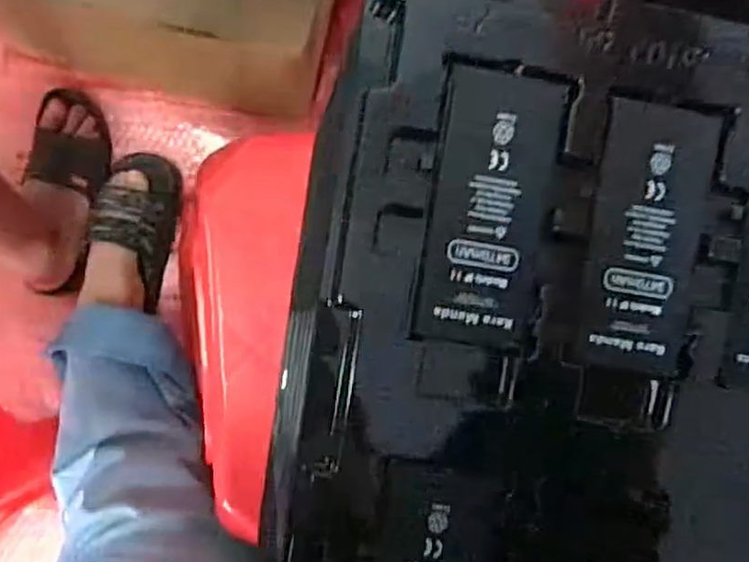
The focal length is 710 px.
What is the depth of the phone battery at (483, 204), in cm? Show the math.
Edge pixels: (514, 72), (465, 344)
Physical span ~ 10.3 cm
Span in the image = sqrt((514 - 465)**2 + (344 - 72)**2) = 276 px
Depth = focal length * physical span / span in the image = 710 * 10.3 / 276 = 26.5 cm
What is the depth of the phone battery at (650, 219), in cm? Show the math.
Edge pixels: (669, 104), (627, 371)
Physical span ~ 10.2 cm
Span in the image = sqrt((669 - 627)**2 + (371 - 104)**2) = 270 px
Depth = focal length * physical span / span in the image = 710 * 10.2 / 270 = 26.8 cm
